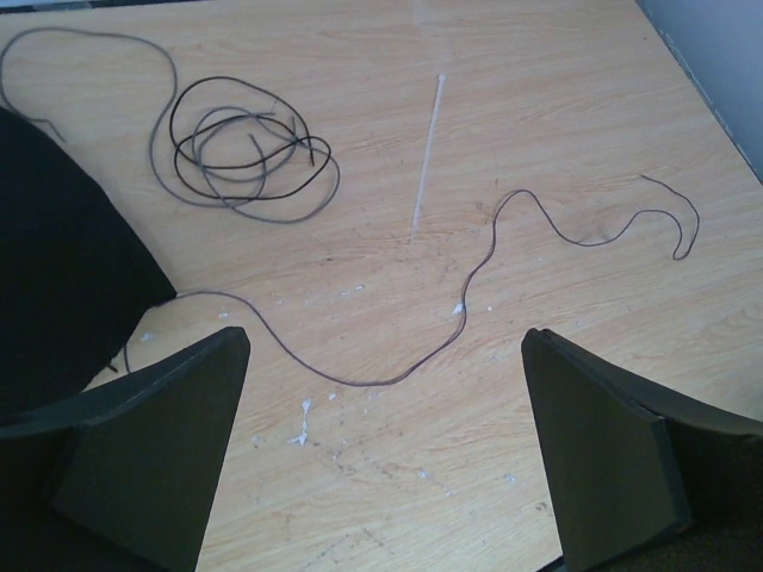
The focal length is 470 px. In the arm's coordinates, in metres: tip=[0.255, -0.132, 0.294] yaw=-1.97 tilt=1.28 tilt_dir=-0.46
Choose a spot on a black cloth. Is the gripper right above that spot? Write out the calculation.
Black cloth: at (80, 280)
Where the gripper would land: (306, 430)
Offset right in the image ≈ -0.195 m
Offset up in the image ≈ 0.109 m
Image right, in the arm's axes = (cos(yaw), sin(yaw)) = (cos(-1.97), sin(-1.97)) = (-0.389, -0.921)
Image up, in the arm's axes = (-sin(yaw), cos(yaw)) = (0.921, -0.389)
Move = offset right × image right + offset up × image up = -0.195 × (-0.389, -0.921) + 0.109 × (0.921, -0.389) = (0.176, 0.137) m
New position = tip + move = (0.255, -0.132) + (0.176, 0.137) = (0.431, 0.005) m
Distance to move = √(0.176² + 0.137²) = 0.223 m
Lined up (within 0.02 m)? 0.223 ≥ 0.02, so no
